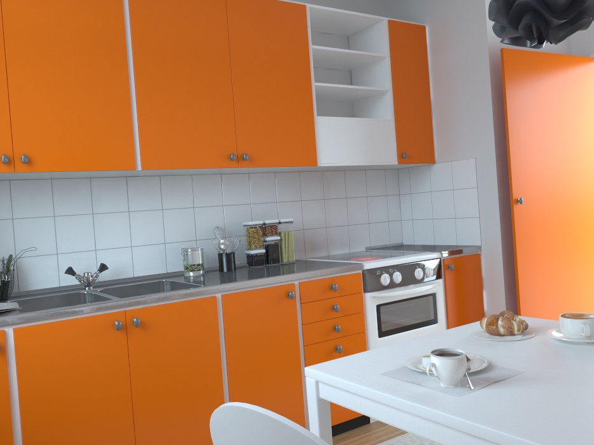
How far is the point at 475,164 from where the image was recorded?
3528 millimetres

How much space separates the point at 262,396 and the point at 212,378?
282mm

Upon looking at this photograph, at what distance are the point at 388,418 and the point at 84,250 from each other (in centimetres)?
207

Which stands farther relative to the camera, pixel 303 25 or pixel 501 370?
pixel 303 25

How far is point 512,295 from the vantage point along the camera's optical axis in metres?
3.47

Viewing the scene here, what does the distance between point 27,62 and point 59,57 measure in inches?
5.3

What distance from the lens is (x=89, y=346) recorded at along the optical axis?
7.10ft

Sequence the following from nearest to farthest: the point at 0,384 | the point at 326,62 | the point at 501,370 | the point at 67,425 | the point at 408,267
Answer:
the point at 501,370 → the point at 0,384 → the point at 67,425 → the point at 408,267 → the point at 326,62

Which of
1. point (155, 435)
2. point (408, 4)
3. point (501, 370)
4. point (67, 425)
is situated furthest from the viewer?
point (408, 4)

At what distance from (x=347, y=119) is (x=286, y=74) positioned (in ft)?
1.62

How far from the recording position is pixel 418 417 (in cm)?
113

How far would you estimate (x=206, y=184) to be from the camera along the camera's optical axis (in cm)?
320

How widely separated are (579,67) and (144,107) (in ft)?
9.11

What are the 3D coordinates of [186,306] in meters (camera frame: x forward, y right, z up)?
(2.40, -0.47, -0.36)

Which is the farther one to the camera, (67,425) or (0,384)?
(67,425)

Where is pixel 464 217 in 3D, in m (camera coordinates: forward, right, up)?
(3.63, 1.07, 0.03)

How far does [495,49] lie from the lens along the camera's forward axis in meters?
3.44

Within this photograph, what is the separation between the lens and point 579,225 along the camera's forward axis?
3624 mm

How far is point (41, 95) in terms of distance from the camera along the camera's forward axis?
2373 millimetres

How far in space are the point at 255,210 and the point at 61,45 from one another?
1420 mm

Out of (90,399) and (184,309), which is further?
(184,309)

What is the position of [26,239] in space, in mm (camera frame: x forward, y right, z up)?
(2655, -1295, -80)

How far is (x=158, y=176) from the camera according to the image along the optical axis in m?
3.04
